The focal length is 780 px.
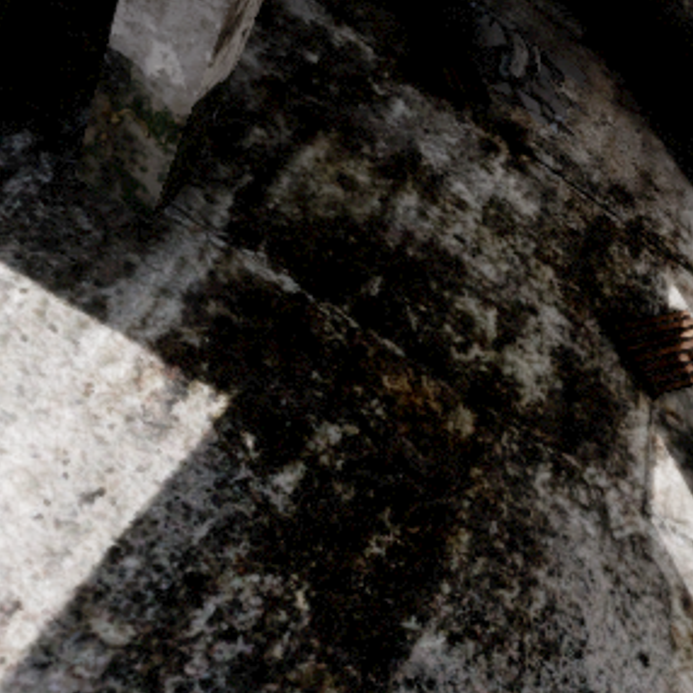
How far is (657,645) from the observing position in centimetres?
516

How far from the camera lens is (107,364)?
4.69m

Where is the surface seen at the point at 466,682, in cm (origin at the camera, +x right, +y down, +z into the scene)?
(72, 198, 441)

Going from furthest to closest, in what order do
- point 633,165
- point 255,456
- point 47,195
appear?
point 633,165
point 47,195
point 255,456

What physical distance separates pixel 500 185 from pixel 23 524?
550cm

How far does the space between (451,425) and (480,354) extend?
0.83 meters

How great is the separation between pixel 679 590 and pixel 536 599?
143 centimetres

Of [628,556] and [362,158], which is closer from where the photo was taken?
[628,556]

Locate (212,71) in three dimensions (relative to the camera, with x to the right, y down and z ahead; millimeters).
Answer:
(-732, -1561, 4672)

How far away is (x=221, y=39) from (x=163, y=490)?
2.49 m

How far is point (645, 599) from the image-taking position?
211 inches

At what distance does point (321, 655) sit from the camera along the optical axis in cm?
416

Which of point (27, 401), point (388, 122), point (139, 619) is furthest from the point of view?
point (388, 122)

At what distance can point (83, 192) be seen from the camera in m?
5.37

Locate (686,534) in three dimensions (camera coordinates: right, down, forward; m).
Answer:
(2.80, 1.54, 5.96)

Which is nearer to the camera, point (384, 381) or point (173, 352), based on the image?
point (173, 352)

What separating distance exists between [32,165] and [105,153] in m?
0.50

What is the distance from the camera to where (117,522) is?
4157 millimetres

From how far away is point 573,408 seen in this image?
626 cm

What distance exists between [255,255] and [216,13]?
70.3 inches

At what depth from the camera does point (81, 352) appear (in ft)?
15.3

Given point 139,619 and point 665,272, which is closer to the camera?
point 139,619

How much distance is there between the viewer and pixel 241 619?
4.11 m
